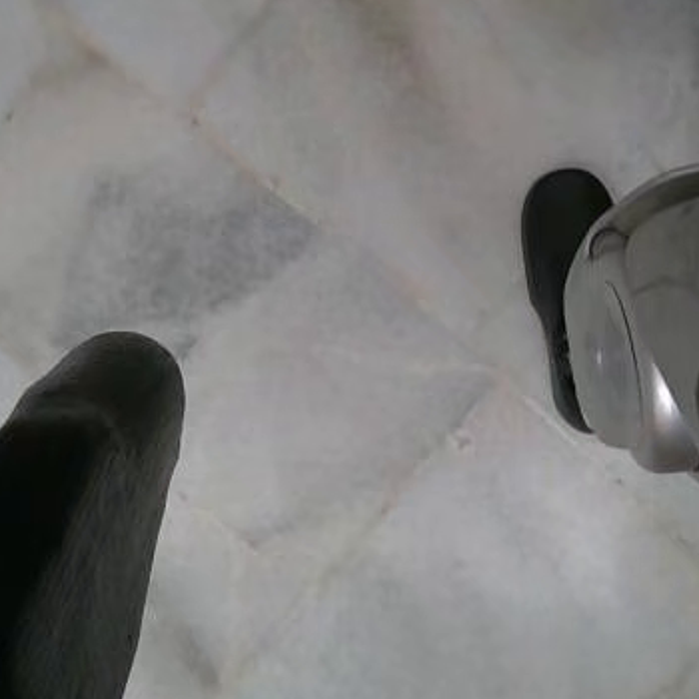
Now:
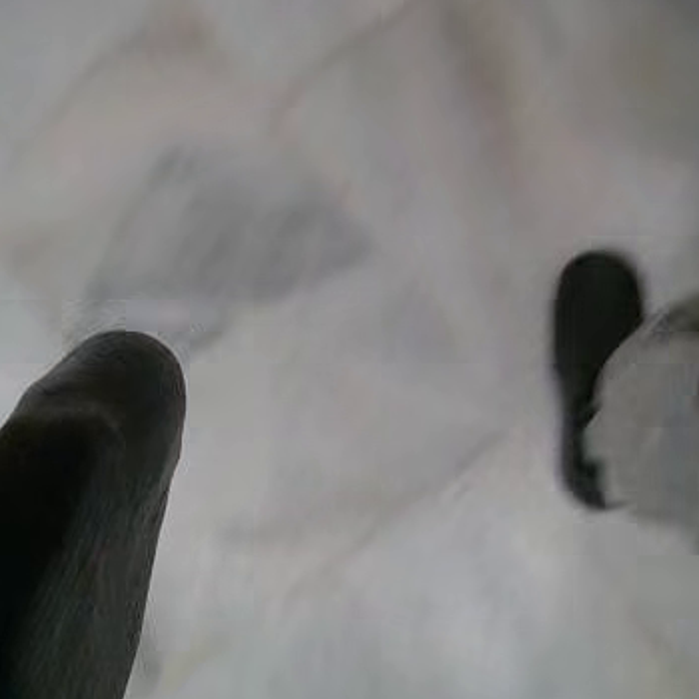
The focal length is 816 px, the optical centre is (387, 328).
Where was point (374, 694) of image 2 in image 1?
[427, 654]
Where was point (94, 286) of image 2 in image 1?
[64, 328]
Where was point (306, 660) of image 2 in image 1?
[354, 636]
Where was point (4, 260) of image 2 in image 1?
out of view
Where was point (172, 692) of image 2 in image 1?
[237, 692]
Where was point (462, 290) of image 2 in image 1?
[415, 248]
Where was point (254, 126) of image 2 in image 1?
[173, 135]
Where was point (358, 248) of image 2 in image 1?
[304, 231]
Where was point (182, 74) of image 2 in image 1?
[91, 101]
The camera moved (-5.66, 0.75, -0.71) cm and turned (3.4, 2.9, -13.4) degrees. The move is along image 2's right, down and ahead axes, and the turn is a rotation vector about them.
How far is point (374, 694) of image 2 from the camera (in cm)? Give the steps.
Match in image 1: (427, 654)
Lens distortion: small
Without the rotation = (427, 654) rotated by (-3.4, -2.9, 13.4) degrees = (302, 707)
Disparity in x = 302 − 374 = -72 px
Pixels from centre = 302 − 387 = -85 px
Depth = (focal length × move right − pixels from centre × move ahead) ÷ disparity = (816 × (-5.66) − (-85) × (-0.71)) ÷ (-72) = (-4618.56 − 60.35) ÷ (-72) = -4678.91 ÷ (-72) = 65.0 cm
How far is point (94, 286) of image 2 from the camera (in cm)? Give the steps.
Match in image 1: (64, 328)
Lens distortion: small
Without the rotation = (64, 328) rotated by (-3.4, -2.9, 13.4) degrees = (19, 295)
Disparity in x = 19 − 94 = -75 px
Pixels from centre = 19 − 387 = -368 px
Depth = (focal length × move right − pixels from centre × move ahead) ÷ disparity = (816 × (-5.66) − (-368) × (-0.71)) ÷ (-75) = (-4618.56 − 261.28) ÷ (-75) = -4879.84 ÷ (-75) = 65.1 cm
